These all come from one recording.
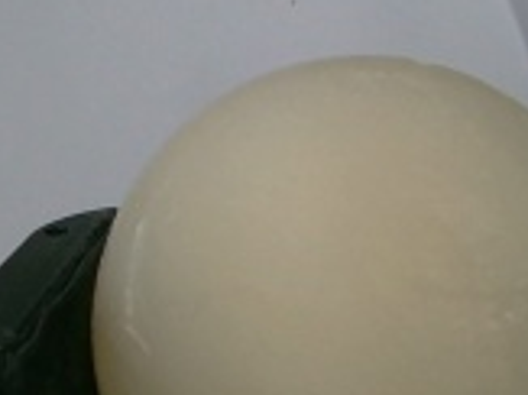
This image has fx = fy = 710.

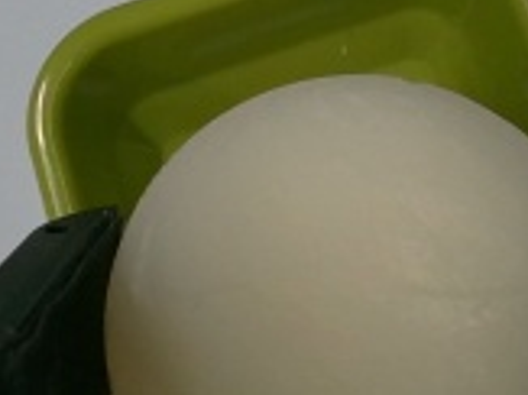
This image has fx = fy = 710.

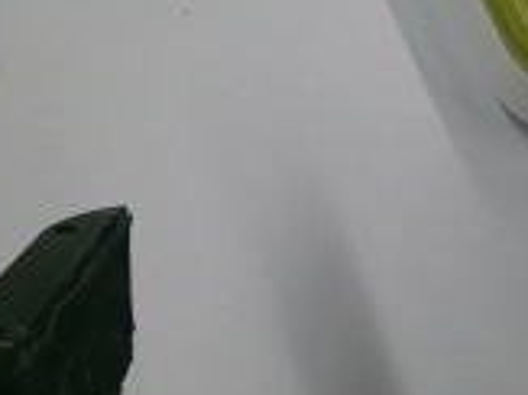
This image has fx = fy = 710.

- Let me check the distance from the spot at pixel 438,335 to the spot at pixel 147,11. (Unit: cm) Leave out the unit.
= 12.1
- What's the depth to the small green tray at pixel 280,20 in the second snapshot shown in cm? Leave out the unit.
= 13.1
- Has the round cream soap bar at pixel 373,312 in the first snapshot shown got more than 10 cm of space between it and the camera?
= No.
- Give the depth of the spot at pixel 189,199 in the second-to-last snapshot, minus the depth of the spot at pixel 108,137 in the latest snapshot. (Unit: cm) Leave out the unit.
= -11.0
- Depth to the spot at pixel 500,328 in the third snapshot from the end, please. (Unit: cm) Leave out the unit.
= 6.2
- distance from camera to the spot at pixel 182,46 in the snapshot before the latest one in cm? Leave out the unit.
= 13.0
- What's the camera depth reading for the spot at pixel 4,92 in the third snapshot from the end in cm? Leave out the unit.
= 18.7
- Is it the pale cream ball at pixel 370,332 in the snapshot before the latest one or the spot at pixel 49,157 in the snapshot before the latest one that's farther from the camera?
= spot at pixel 49,157 in the snapshot before the latest one
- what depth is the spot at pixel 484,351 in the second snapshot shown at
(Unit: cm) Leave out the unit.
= 7.3
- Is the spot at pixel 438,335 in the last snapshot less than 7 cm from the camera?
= No.
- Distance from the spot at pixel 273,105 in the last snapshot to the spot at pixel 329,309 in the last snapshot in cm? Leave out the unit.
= 5.7
